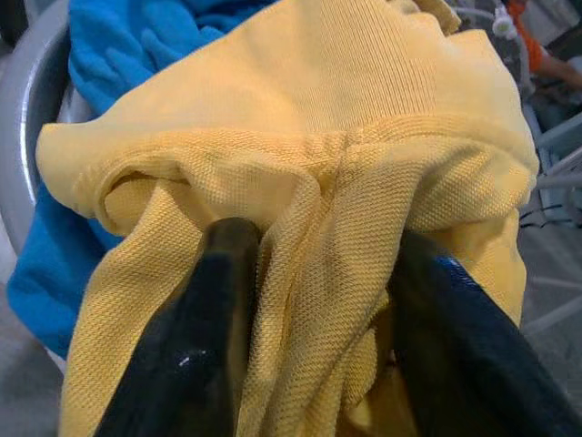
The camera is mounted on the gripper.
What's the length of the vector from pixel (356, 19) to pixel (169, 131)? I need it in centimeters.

6.7 centimeters.

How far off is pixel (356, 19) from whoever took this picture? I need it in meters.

0.114 meters.

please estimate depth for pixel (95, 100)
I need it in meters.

0.154 meters.

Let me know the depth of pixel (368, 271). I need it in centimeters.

7.2 centimeters.

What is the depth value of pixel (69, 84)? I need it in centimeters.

17.8 centimeters.

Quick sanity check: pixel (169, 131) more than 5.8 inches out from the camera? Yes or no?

No.

